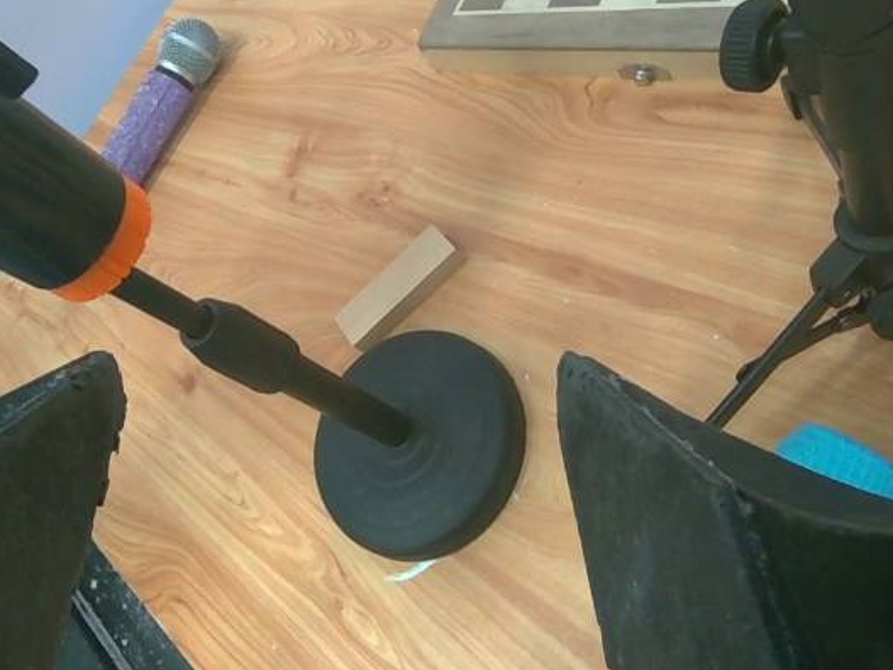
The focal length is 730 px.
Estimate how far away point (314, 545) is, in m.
0.36
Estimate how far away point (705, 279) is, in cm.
30.9
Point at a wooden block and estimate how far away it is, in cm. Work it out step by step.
Location: (399, 287)
Opposite edges: (347, 339), (450, 240)
Size in pixels = √((450 − 347)² + (339 − 240)²) = 143 px
Physical size ≈ 7.6 cm
Depth = focal length × physical size ÷ size in pixels = 730 × 7.6 ÷ 143 = 38.8 cm
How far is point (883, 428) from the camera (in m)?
0.25
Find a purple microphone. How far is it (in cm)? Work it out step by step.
Location: (158, 109)
Opposite edges: (139, 85), (191, 113)
Size in pixels = √((191 − 139)² + (113 − 85)²) = 59 px
Physical size ≈ 4.7 cm
Depth = focal length × physical size ÷ size in pixels = 730 × 4.7 ÷ 59 = 58.2 cm
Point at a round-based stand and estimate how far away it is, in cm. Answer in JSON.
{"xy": [421, 440], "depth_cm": 33.6}
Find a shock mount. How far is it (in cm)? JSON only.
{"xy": [870, 100], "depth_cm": 16.1}
